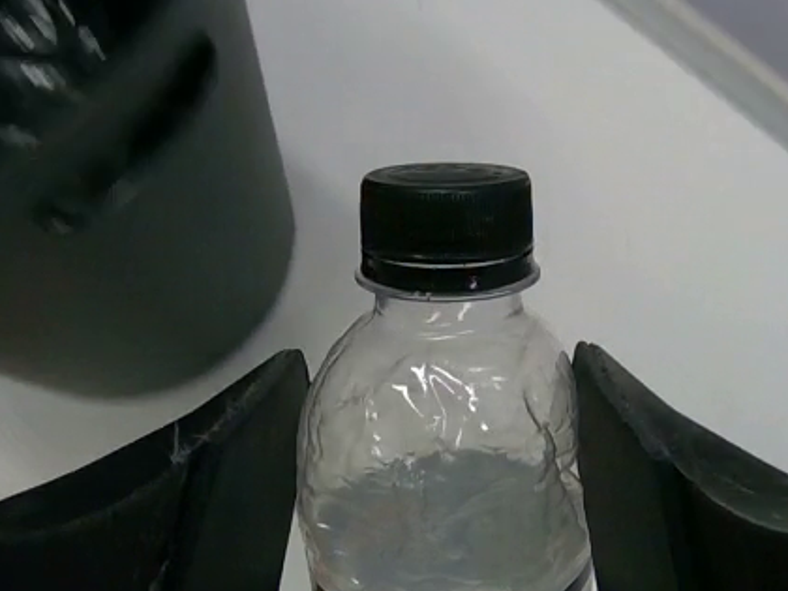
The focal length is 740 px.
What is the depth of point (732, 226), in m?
0.424
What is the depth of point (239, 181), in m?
0.258
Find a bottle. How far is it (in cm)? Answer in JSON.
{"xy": [439, 507], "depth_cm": 11.2}
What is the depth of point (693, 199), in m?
0.427
